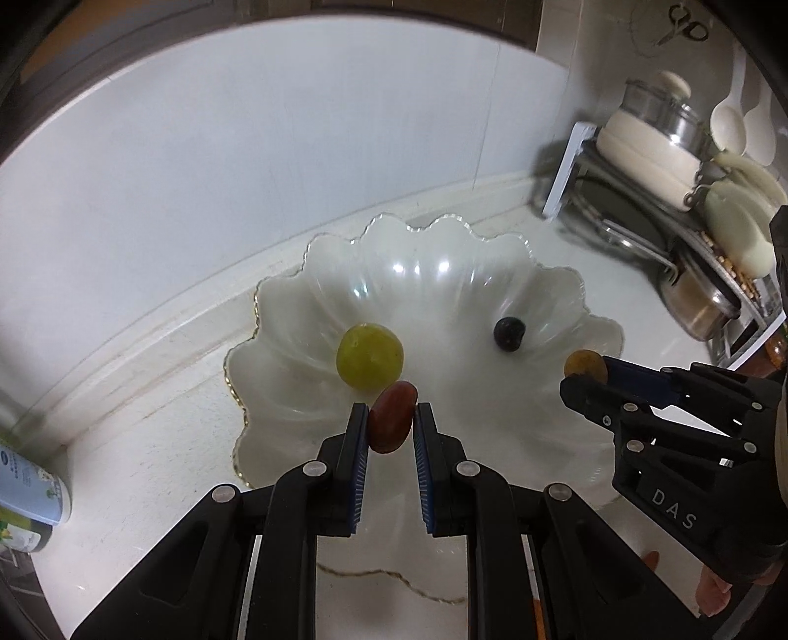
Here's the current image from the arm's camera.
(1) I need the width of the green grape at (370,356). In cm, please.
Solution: 4.7 cm
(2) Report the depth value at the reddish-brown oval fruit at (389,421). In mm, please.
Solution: 115 mm
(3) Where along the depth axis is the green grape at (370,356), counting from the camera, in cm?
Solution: 19.8 cm
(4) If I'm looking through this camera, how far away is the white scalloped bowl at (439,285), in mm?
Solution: 269 mm
